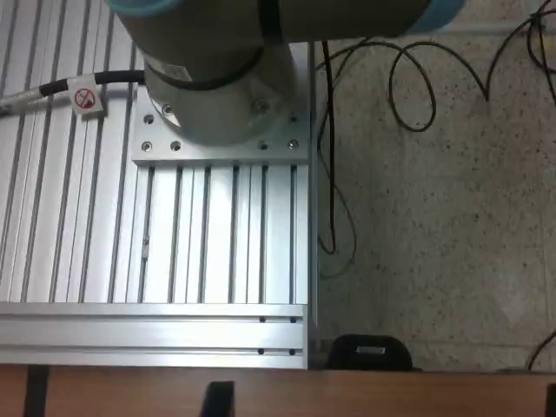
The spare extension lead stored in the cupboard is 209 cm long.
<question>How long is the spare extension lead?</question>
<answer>The spare extension lead is 209 cm long.</answer>
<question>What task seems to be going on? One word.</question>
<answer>Unclear</answer>
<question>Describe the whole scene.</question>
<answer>The view looks down on a grooved metal surface with the base of a grey robot arm bolted to it. To the right, black cables lie loosely over a speckled floor. A brown strip with dark pieces on it runs along the bottom edge.</answer>
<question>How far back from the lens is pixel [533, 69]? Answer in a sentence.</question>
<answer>Its depth is about 1.39 m.</answer>
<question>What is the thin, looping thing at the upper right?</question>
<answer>A black cable</answer>
